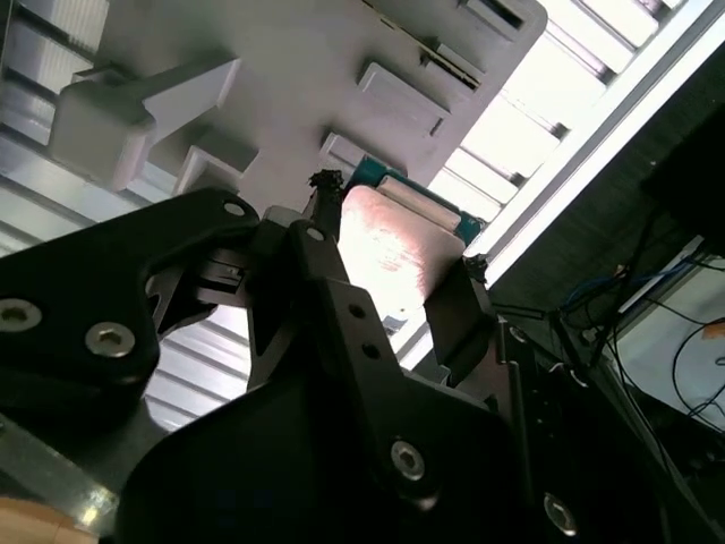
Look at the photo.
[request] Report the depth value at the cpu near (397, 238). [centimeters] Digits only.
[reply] 14.4
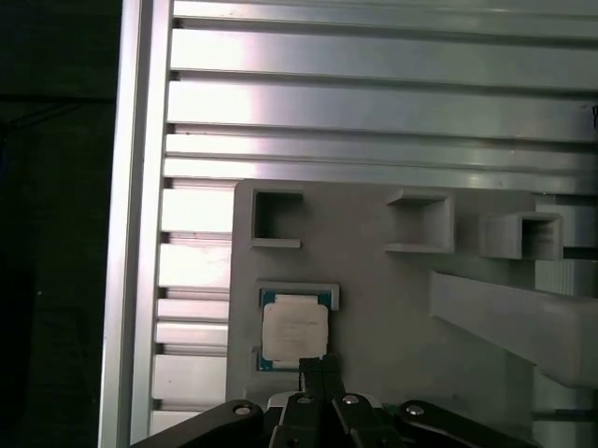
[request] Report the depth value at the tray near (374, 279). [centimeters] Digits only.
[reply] 26.4
